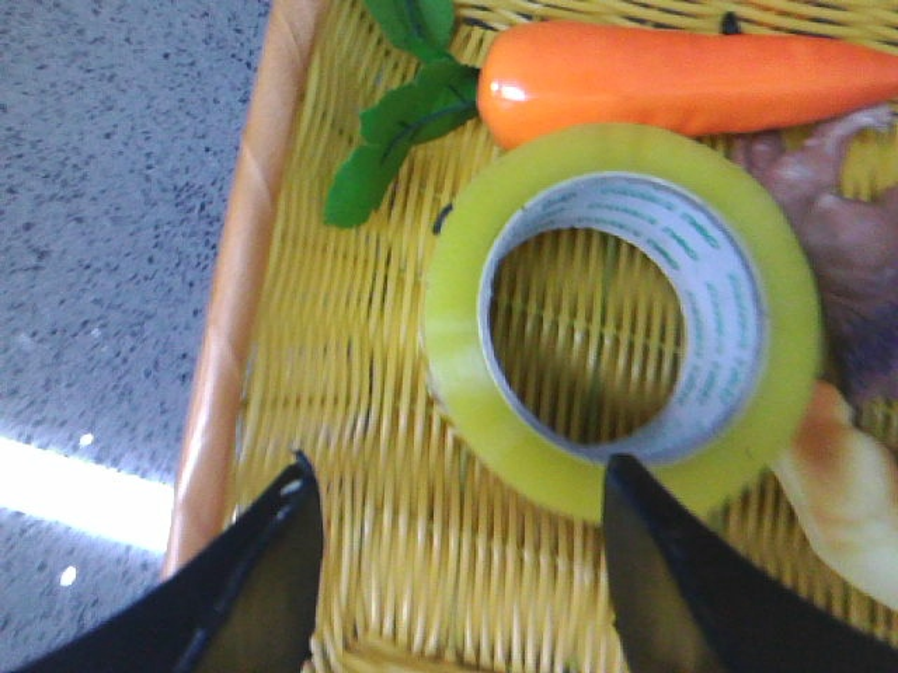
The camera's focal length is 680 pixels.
If a plan requires the tape to be right of the gripper in the camera view, is that requirement met?
1. no 2. yes
=> 2
Looking at a transparency of this image from the side where it reads correctly, is the tape to the right or left?
1. left 2. right
=> 2
